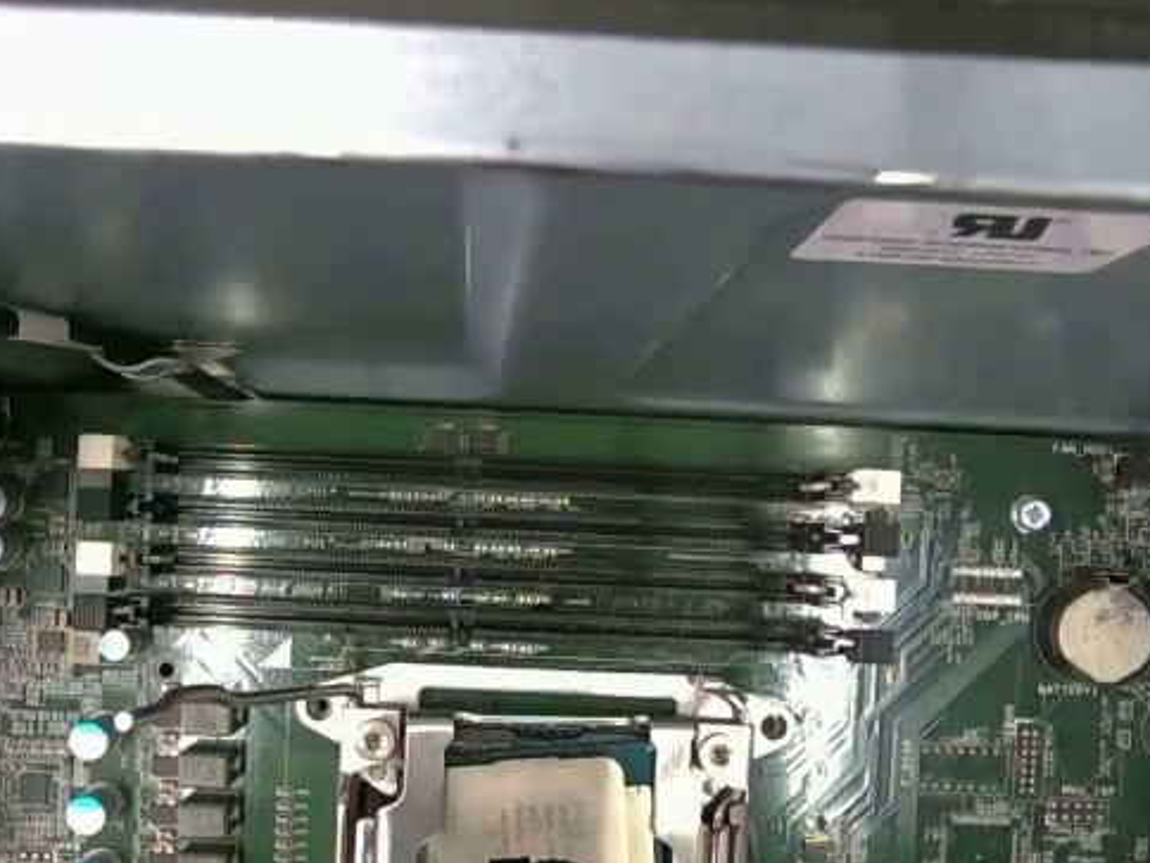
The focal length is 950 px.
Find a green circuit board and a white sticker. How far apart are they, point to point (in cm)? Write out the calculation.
Green circuit board: pixel (965, 790), depth ≈ 19.7 cm
White sticker: pixel (944, 234), depth ≈ 8.6 cm
Gap in the image plane ≈ 10.0 cm
Depth gap = 19.7 - 8.6 = 11.1 cm
Straight-line distance = √(gap in the image plane² + depth gap²) = √(10.0² + 11.1²) = 14.9 cm
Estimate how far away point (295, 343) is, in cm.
16.0
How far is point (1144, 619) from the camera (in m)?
0.190
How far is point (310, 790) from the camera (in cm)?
19.5
